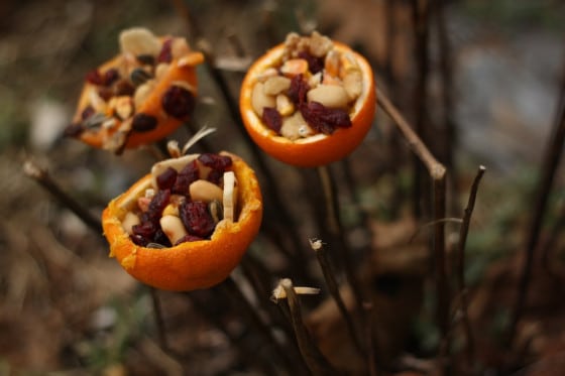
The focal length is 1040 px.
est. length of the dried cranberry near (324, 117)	1 in
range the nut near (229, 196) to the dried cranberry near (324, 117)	2 in
